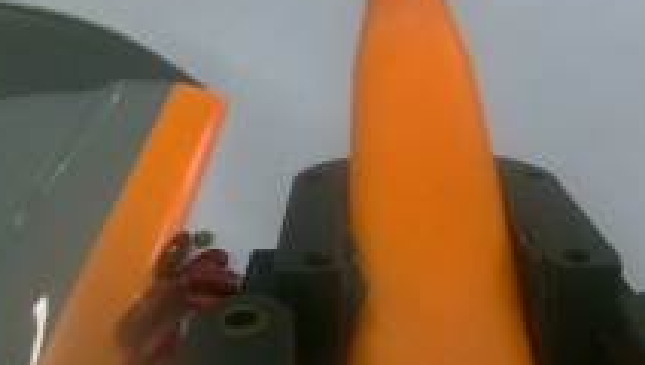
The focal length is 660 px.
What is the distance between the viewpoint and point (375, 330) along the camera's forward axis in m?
0.081

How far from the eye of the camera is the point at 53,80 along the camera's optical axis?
0.220 m

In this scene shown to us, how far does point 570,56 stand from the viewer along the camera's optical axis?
8.89 inches

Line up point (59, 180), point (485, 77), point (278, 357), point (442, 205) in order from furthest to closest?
1. point (485, 77)
2. point (59, 180)
3. point (442, 205)
4. point (278, 357)

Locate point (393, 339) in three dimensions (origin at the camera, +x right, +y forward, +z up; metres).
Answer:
(0.009, 0.079, -0.019)

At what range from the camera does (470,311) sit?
80 millimetres

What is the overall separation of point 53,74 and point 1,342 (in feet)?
0.341

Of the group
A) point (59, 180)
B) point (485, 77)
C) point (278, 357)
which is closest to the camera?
point (278, 357)

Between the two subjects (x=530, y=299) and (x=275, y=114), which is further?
(x=275, y=114)

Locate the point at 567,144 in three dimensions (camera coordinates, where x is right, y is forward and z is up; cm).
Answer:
(7.4, 19.6, 1.2)

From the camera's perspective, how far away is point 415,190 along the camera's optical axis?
0.095 metres

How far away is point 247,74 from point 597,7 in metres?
0.136

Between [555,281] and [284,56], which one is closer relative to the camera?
[555,281]

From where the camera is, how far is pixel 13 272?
16.8cm

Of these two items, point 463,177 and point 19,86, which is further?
point 19,86

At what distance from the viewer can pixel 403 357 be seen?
77mm

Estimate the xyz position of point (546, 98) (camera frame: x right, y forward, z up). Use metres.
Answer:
(0.073, 0.210, 0.027)

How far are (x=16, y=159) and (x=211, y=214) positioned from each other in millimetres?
63

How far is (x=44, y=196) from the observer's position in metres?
0.186

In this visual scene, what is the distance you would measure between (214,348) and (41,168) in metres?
0.145

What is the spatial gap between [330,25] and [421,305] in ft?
0.573

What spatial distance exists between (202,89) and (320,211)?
13.3cm

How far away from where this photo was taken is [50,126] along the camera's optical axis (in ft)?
0.677
